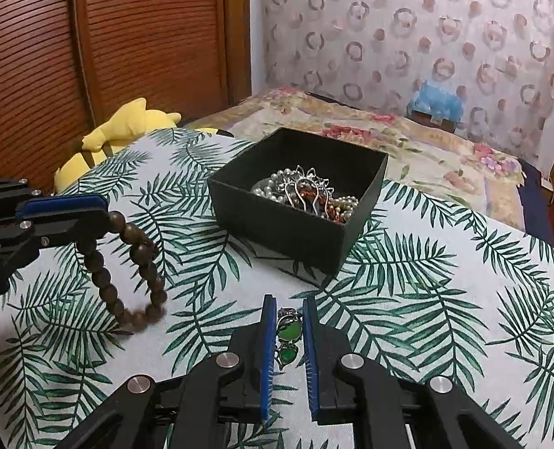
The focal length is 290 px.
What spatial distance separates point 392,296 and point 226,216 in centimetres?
16.0

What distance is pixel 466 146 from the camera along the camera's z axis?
1075mm

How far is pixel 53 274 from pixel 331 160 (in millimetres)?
331

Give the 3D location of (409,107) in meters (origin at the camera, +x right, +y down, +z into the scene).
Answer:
(0.888, -0.807, 1.687)

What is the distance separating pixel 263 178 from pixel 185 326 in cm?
18.0

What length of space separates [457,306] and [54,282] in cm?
38.6

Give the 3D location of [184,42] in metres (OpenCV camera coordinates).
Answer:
(-0.403, -0.789, 1.008)

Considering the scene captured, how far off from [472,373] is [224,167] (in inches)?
10.61

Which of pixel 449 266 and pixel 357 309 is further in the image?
pixel 449 266

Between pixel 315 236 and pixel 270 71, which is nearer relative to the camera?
pixel 315 236

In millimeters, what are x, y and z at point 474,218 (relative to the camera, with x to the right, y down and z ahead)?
(229, -9, 277)

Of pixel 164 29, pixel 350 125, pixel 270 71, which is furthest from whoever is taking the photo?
pixel 270 71

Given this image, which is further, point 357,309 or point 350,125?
point 350,125

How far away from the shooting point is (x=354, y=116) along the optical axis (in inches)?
50.20

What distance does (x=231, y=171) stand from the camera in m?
0.267

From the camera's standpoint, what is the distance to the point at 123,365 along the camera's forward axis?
172 mm

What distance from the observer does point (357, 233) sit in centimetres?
24.3

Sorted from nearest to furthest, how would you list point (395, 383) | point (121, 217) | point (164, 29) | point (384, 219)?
point (395, 383), point (121, 217), point (384, 219), point (164, 29)

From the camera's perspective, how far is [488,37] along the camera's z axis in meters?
1.148

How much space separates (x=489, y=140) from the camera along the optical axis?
4.971 feet

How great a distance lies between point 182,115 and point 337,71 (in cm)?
129.5

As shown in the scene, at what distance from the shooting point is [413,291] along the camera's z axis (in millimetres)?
213

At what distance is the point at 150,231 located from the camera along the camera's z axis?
0.919 feet
